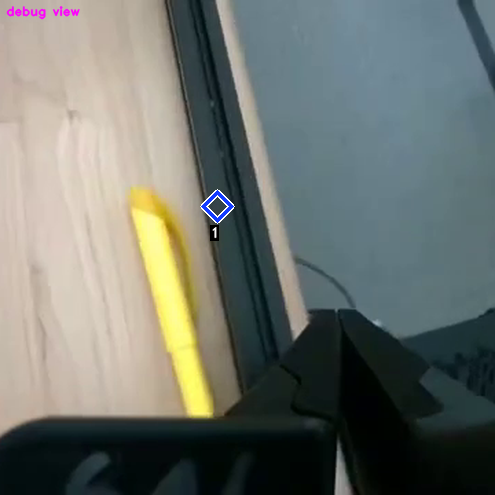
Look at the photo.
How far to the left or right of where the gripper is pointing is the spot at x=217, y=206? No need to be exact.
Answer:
left: 4cm
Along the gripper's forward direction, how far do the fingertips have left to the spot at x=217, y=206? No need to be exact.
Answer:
7cm
